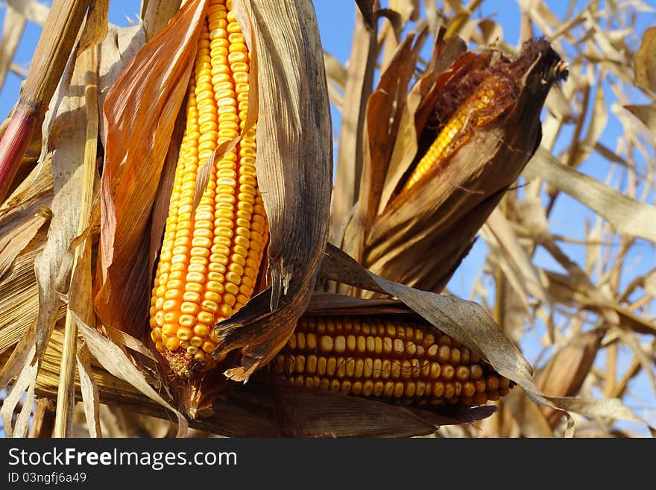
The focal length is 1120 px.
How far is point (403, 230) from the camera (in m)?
0.77
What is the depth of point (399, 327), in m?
0.64
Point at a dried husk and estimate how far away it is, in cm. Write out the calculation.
Pixel: (456, 174)
Edges: (387, 277), (534, 42)
Span in the image = sqrt((534 - 387)**2 + (277 - 42)**2) = 277 px
Physical span ~ 19.1 cm
Distance = focal length * physical span / span in the image = 1120 * 19.1 / 277 = 77.2 cm
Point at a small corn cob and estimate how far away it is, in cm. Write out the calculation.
Pixel: (387, 363)
Edges: (284, 347), (510, 383)
Span in the image = sqrt((510 - 284)**2 + (383 - 347)**2) = 229 px
Physical span ~ 13.0 cm
Distance = focal length * physical span / span in the image = 1120 * 13.0 / 229 = 63.6 cm
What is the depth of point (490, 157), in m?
0.76
